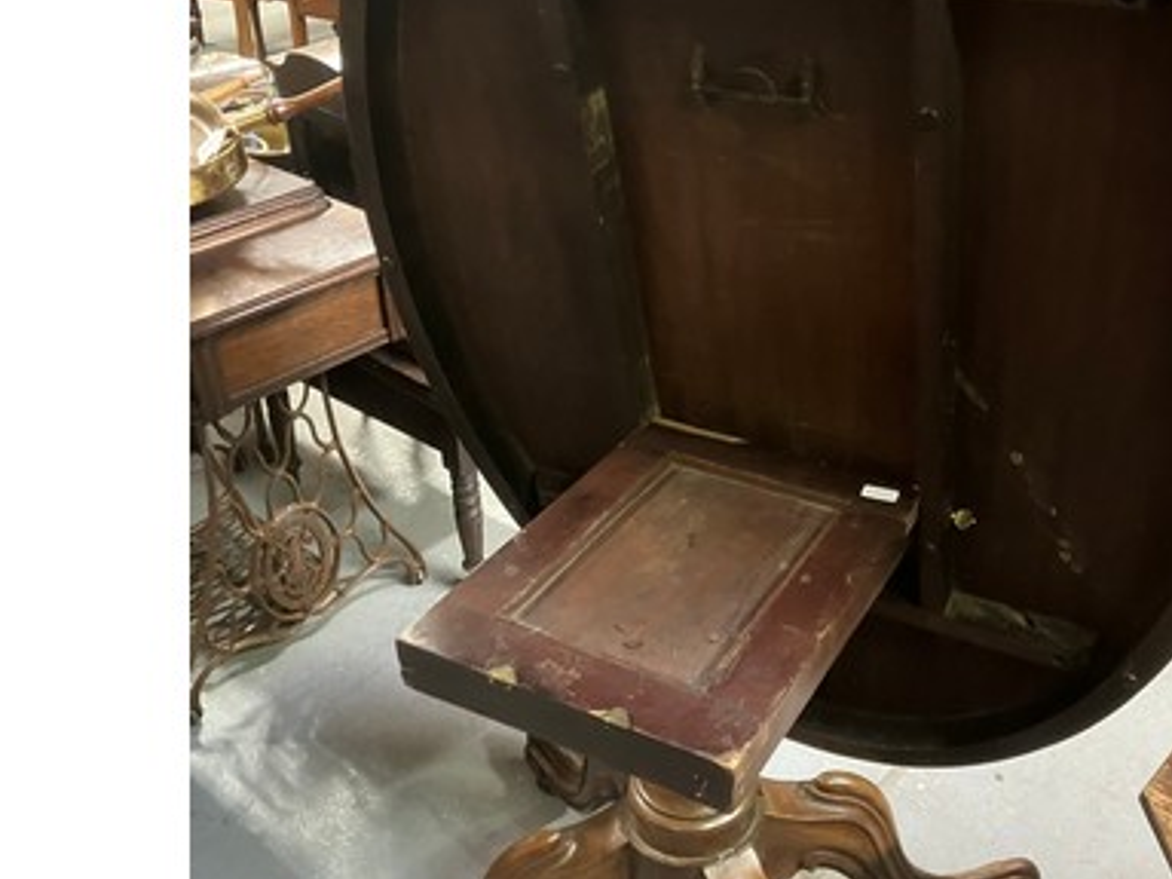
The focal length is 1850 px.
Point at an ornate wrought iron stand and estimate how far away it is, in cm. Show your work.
Location: (279, 531)
Endpoints: (197, 718), (322, 381)
Size in the image = sqrt((322 - 197)^2 + (718 - 381)^2) = 359 px
Physical size: about 57.5 cm
Distance from the camera = focal length * physical size / size in the image = 1850 * 57.5 / 359 = 296.3 cm
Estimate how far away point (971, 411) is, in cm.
186.2
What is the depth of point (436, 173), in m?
1.988
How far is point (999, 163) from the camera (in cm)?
173.6
